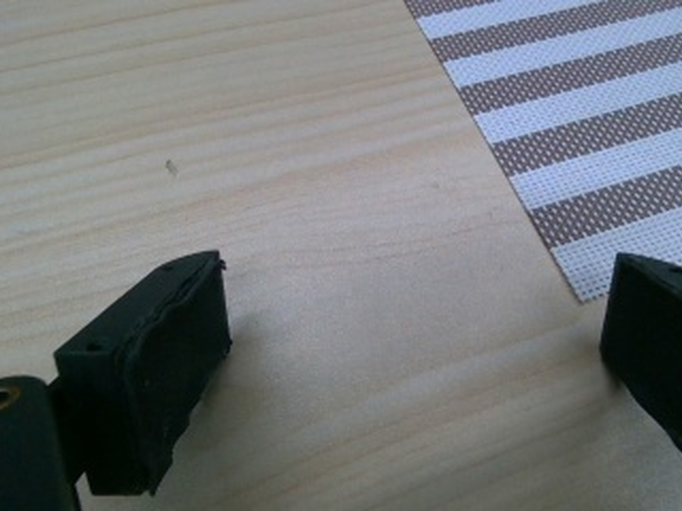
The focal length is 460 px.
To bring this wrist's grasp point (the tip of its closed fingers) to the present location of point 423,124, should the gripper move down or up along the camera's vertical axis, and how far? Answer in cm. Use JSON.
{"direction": "up", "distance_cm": 4.5}

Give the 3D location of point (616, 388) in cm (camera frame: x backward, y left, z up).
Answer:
(-9.3, -5.8, -2.8)

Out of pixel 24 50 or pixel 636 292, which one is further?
pixel 24 50

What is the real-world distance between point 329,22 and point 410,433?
130 millimetres

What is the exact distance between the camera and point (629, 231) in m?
0.110

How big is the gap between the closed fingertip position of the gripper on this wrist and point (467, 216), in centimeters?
2.2

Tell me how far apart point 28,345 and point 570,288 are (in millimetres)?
123

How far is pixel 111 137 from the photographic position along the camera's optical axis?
5.32 inches

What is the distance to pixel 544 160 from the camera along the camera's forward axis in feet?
0.398

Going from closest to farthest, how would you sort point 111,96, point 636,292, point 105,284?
point 636,292 → point 105,284 → point 111,96

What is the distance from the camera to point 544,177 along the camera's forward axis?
0.390 ft

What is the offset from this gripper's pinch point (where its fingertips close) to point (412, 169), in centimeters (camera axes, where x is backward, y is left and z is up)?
(-1.1, -0.1, 3.1)

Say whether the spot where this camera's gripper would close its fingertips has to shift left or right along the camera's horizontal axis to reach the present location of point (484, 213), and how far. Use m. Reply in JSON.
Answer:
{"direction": "right", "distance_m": 0.018}

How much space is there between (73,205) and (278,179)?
0.174 feet

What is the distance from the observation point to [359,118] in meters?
0.133

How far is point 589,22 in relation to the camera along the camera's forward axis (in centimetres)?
14.7

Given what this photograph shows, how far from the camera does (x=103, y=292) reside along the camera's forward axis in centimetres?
11.2

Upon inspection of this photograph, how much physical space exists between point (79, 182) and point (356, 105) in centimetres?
7.8

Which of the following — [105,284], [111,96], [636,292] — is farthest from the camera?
[111,96]

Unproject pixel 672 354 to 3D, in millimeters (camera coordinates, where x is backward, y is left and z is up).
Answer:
(-66, -51, -15)

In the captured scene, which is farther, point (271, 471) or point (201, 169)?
point (201, 169)

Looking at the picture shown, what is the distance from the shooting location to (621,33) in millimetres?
143

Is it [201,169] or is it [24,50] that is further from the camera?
[24,50]

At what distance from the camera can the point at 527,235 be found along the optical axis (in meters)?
0.111

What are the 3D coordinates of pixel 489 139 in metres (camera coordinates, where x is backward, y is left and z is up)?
(-0.126, -0.041, 0.032)

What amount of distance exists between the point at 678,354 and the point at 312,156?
9.5 cm

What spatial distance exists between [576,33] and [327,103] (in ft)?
0.281
